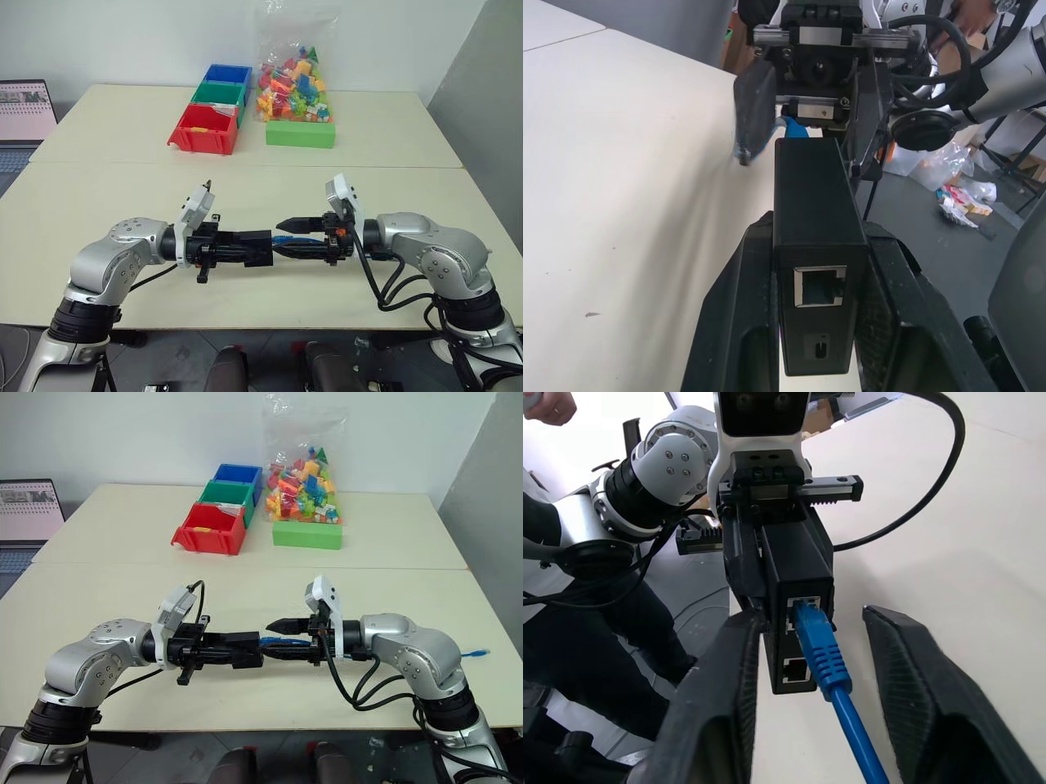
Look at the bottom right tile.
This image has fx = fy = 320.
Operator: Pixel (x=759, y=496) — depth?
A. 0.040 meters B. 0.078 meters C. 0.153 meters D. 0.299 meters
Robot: C. 0.153 meters
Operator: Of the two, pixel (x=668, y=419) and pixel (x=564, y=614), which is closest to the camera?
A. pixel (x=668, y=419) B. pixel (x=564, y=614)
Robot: A. pixel (x=668, y=419)
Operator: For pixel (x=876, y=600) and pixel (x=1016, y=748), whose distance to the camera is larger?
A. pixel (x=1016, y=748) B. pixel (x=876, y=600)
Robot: B. pixel (x=876, y=600)
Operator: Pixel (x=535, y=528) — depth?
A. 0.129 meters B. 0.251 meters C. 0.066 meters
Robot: B. 0.251 meters
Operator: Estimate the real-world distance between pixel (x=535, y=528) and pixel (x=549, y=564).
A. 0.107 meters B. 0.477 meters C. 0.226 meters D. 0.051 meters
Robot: D. 0.051 meters
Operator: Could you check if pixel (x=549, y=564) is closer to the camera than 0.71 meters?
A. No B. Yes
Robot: B. Yes
